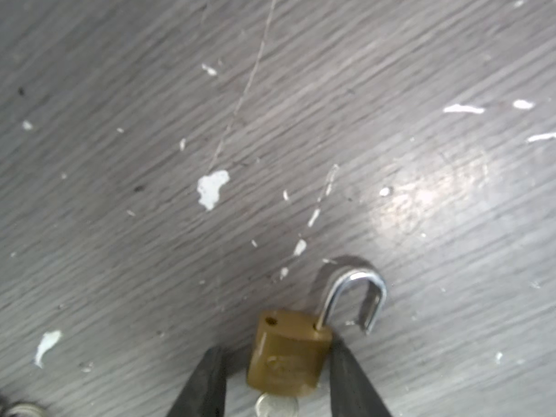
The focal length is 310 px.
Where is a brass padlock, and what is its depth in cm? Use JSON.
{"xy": [295, 336], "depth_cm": 8.5}
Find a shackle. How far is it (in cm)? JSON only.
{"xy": [347, 275], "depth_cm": 8.7}
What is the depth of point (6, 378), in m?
0.103
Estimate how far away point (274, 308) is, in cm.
9.1
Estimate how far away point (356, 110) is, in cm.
7.5
